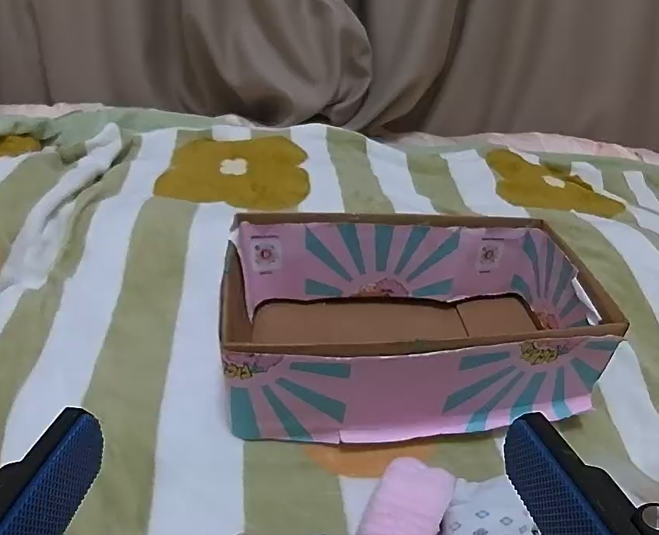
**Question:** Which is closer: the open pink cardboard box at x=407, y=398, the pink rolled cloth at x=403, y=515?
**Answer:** pink rolled cloth

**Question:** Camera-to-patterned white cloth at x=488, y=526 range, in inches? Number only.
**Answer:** 10.9

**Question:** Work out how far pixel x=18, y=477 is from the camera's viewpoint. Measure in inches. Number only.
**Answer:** 2.8

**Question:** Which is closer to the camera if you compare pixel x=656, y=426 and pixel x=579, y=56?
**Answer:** pixel x=656, y=426

